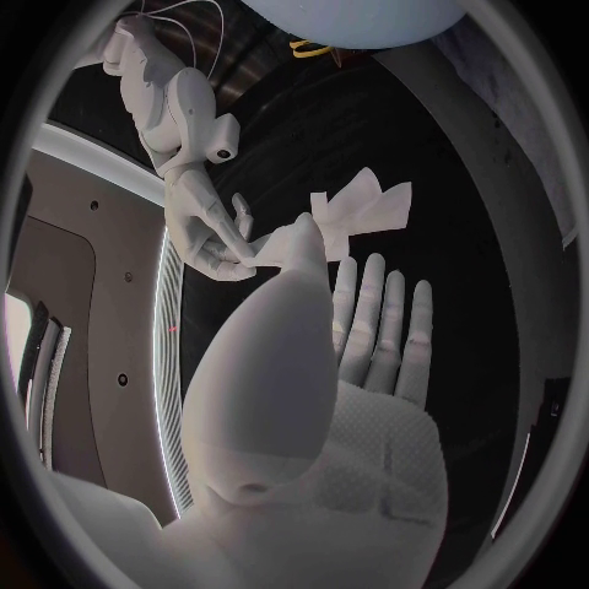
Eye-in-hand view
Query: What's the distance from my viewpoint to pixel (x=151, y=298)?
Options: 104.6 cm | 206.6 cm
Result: 104.6 cm
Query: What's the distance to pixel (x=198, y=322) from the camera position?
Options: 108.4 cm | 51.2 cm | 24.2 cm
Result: 108.4 cm
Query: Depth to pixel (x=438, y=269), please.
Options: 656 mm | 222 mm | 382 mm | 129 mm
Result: 382 mm
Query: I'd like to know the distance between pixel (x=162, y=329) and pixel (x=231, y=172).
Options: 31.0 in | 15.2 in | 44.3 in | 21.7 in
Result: 44.3 in
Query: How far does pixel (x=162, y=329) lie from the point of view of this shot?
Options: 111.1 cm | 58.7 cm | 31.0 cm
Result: 111.1 cm
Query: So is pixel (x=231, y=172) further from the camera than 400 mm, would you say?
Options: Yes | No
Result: Yes
